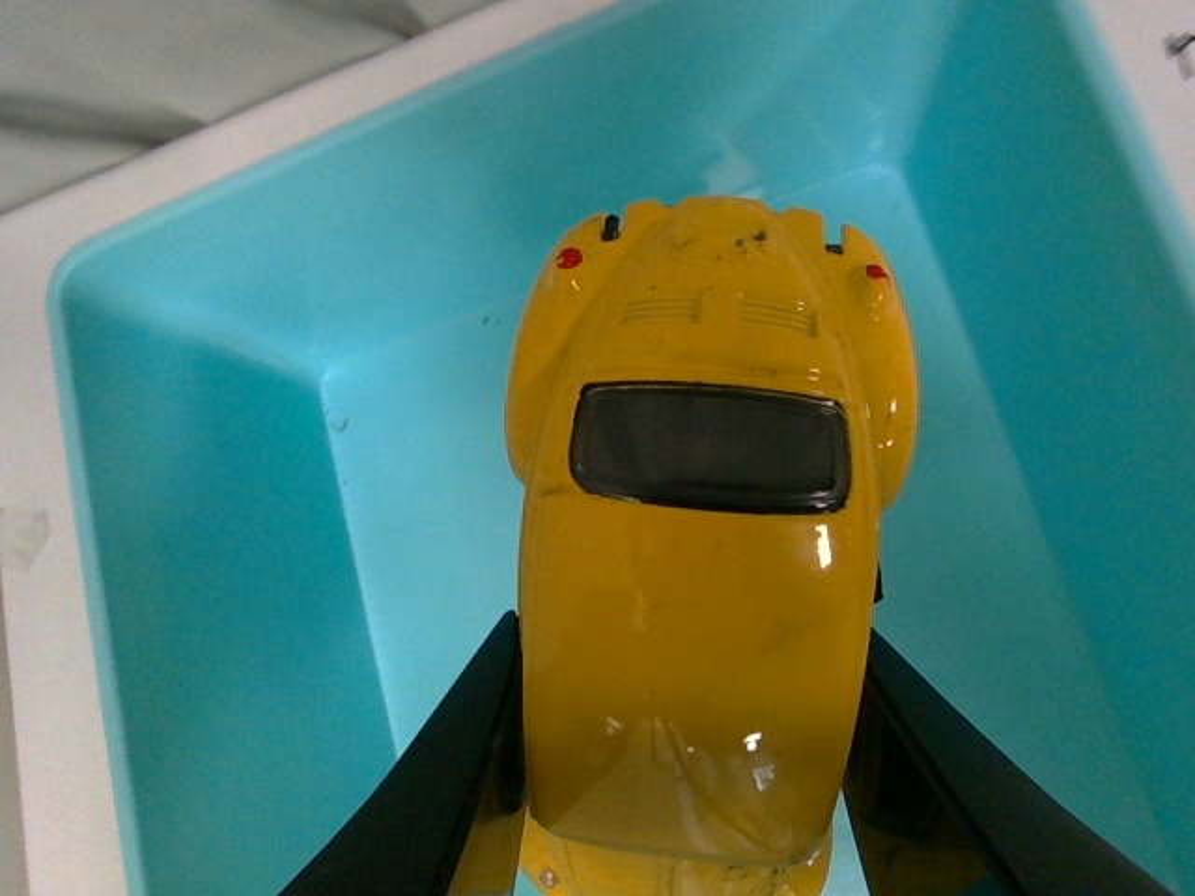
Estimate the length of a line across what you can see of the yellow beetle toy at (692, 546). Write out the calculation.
Actual size ≈ 3.6 cm
Endpoints: (520, 546), (878, 546)
Size in the image = 878 − 520 = 358 px
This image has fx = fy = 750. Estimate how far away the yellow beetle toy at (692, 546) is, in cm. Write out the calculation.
Depth = focal length × actual size ÷ size in the image = 750 × 3.6 ÷ 358 = 7.5 cm
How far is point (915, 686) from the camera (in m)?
0.08
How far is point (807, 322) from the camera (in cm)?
7.5
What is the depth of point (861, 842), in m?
0.08
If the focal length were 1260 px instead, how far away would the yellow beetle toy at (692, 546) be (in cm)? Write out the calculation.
Depth = focal length × actual size ÷ size in the image = 1260 × 3.6 ÷ 358 = 12.7 cm
